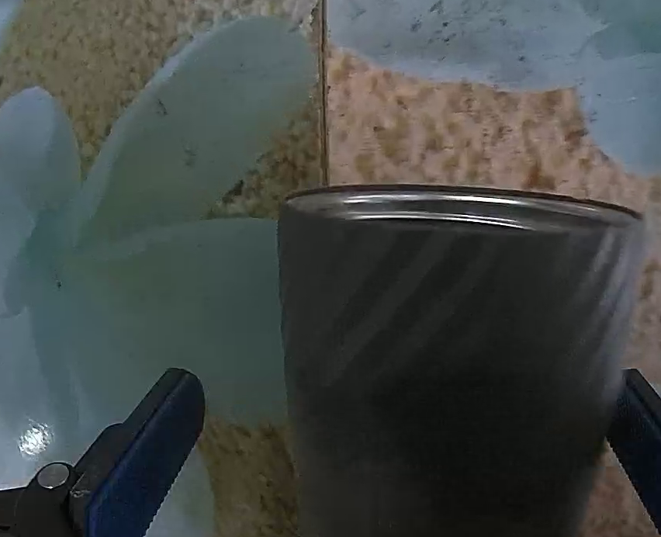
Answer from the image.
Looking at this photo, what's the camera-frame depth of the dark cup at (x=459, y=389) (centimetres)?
8.4
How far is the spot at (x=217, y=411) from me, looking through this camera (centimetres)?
15.9
